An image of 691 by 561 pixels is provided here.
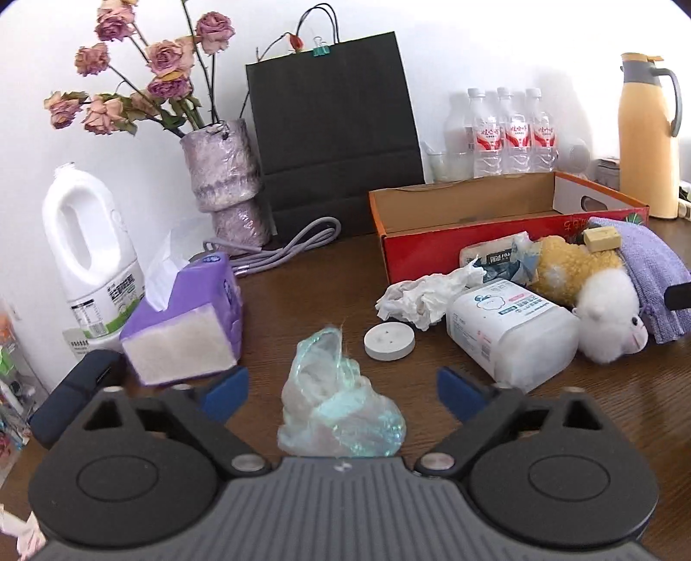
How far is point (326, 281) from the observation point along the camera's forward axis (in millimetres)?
383

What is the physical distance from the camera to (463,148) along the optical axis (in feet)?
1.750

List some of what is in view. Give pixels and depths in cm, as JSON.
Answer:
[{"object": "yellow plush toy", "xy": [570, 272], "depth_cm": 21.4}, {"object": "crumpled pale-green plastic bag", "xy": [341, 414], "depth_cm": 13.8}]

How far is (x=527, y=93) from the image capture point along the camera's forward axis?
1.523ft

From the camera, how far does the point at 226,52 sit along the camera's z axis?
46.9cm

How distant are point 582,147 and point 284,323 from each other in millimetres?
627

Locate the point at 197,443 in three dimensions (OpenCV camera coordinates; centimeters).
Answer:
(-3.5, 3.6, 6.4)

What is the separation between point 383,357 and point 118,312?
29.8cm

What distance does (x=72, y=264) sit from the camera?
0.854 ft

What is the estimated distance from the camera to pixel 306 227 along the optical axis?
1.540 ft

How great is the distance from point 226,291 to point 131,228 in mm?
545

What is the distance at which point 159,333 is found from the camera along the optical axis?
0.230 m

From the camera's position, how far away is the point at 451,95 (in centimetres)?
50.6

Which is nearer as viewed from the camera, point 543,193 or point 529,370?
point 529,370

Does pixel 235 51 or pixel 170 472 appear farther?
pixel 235 51

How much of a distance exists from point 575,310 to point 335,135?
411mm

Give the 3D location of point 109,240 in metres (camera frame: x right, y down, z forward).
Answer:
(-0.283, -0.059, 0.311)

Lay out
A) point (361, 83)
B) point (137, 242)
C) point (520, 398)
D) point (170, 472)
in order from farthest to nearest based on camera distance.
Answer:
point (137, 242), point (361, 83), point (520, 398), point (170, 472)
